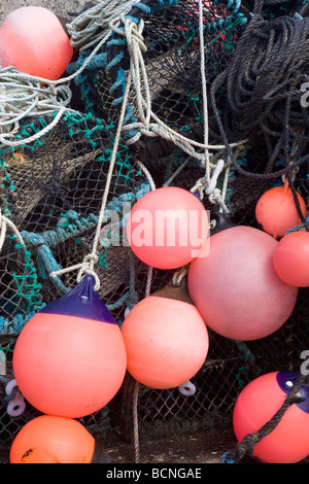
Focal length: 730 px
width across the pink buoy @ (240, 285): 1.1 feet
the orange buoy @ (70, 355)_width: 1.0 feet
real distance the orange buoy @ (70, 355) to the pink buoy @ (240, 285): 1.8 feet
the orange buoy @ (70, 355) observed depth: 6.4 feet
